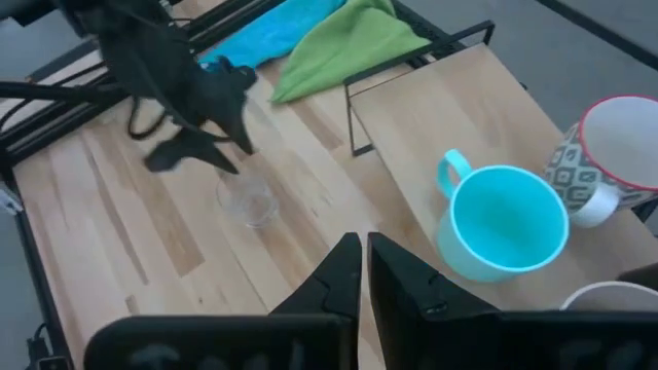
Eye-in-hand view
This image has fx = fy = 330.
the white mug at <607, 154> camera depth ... 25.6 centimeters
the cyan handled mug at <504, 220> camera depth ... 30.6 centimeters
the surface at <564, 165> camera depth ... 28.7 centimeters
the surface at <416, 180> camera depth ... 37.6 centimeters
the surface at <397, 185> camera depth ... 37.8 centimeters
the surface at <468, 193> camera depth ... 29.4 centimeters
